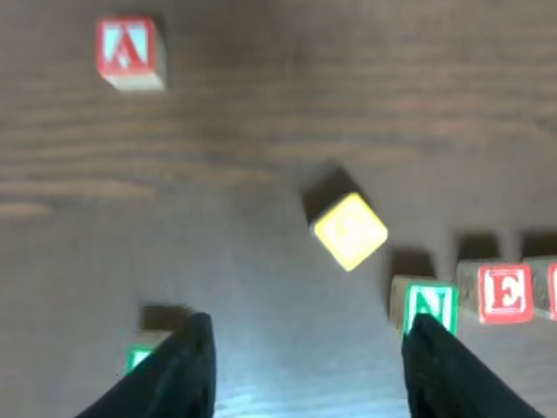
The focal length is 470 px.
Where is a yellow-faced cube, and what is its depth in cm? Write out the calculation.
Position in the image: (350, 230)
Opposite edges: (331, 208), (370, 253)
Size in pixels = √((370 - 331)² + (253 - 208)²) = 60 px
True size ≈ 3.2 cm
Depth = focal length · true size / size in pixels = 470 · 3.2 / 60 = 25.1 cm
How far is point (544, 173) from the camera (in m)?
0.30
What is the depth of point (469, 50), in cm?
30.1
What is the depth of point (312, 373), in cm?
27.5
